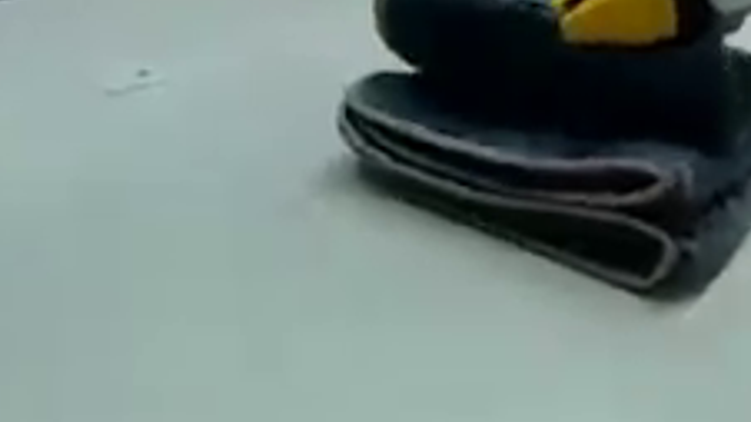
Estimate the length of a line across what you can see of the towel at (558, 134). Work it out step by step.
True size ≈ 8.2 cm
Endpoints: (521, 244), (589, 46)
Apparent size = sqrt((589 - 521)^2 + (244 - 46)^2) = 209 px
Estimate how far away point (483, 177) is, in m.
0.257
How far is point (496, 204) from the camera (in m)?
0.255
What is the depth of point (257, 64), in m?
0.470
